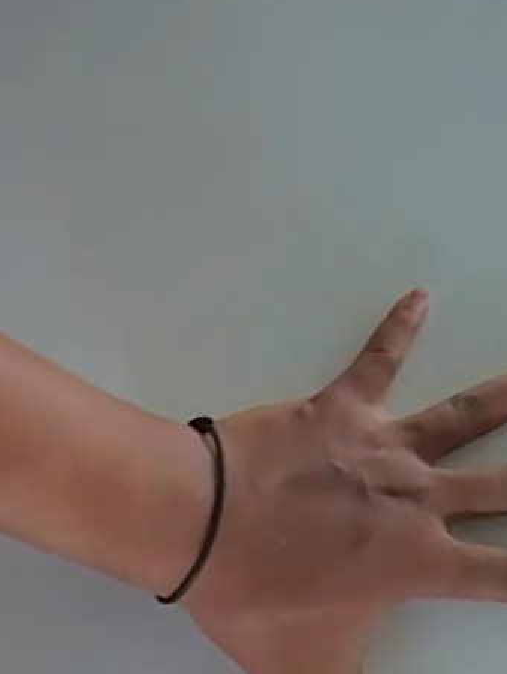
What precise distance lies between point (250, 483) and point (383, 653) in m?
0.080

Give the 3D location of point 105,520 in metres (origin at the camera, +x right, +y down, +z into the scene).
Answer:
(-0.044, 0.055, 0.254)

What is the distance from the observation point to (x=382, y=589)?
10.63 inches

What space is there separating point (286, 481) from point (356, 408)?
0.138 ft

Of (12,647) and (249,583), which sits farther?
(12,647)

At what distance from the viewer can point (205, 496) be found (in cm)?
26.7

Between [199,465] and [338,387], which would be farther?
[338,387]

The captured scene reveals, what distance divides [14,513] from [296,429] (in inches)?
3.92

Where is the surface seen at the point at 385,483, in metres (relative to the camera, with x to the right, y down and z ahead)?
(0.045, 0.050, 0.285)

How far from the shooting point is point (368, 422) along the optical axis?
30.3 centimetres

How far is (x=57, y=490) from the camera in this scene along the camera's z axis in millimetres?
247

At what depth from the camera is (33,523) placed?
0.253m

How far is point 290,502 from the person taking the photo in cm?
27.7

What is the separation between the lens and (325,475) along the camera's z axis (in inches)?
11.17

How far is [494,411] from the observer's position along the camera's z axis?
12.24 inches

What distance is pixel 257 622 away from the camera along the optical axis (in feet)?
0.867

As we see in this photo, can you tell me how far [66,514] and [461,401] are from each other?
0.147 m

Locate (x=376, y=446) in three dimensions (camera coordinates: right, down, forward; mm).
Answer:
(43, 39, 296)

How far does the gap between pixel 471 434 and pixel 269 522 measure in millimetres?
89
